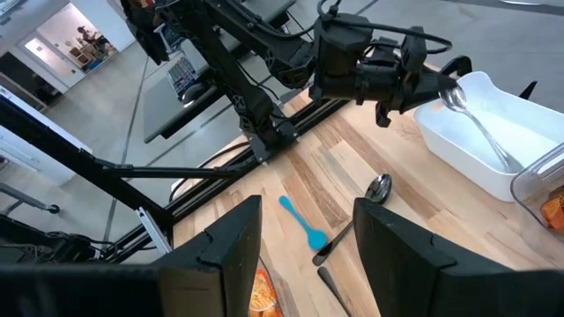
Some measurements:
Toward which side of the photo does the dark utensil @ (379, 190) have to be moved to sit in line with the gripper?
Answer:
Left
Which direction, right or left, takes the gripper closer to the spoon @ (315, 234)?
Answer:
Right
